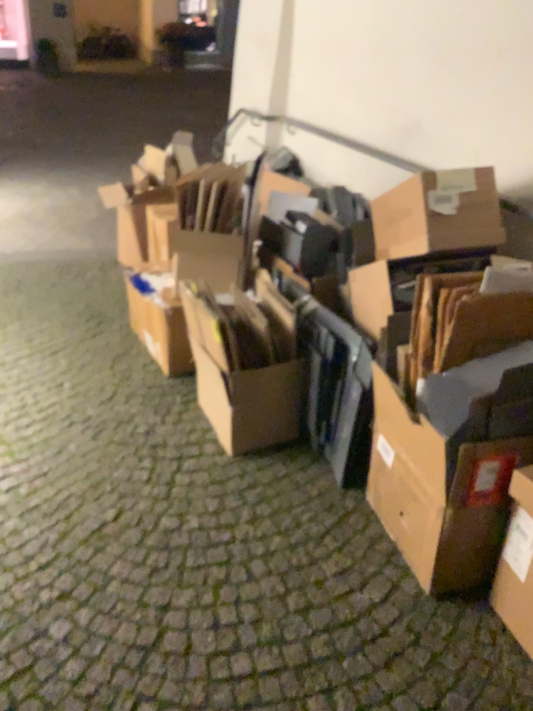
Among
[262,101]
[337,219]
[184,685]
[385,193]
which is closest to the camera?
[184,685]

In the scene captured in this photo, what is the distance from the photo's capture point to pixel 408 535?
173 cm

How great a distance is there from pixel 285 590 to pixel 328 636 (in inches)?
6.9

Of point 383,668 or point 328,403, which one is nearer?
point 383,668

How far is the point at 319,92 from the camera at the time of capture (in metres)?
3.25

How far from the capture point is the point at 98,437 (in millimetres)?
2261

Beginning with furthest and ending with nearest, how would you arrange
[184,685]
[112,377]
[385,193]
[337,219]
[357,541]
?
[112,377] > [337,219] > [385,193] > [357,541] > [184,685]

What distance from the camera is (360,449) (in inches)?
86.3

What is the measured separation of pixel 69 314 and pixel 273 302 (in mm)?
1476

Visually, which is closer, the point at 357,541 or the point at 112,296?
the point at 357,541

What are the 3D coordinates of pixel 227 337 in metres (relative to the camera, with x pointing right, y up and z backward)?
(-0.13, 0.06, -2.01)

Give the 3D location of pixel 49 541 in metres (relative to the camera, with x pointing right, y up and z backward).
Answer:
(-0.62, -0.53, -1.78)

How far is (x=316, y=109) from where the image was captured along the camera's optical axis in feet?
10.8

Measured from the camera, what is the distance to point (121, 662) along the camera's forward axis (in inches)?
57.3

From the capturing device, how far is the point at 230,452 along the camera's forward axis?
2173mm

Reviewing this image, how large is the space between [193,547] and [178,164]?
2443 millimetres

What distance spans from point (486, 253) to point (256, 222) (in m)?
1.08

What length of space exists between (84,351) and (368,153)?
63.4 inches

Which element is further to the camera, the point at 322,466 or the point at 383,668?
the point at 322,466

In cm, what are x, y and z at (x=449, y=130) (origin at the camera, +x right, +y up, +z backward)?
(68, 84, -230)

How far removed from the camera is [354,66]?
114 inches

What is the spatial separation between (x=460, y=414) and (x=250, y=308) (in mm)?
903

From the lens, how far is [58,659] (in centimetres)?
145
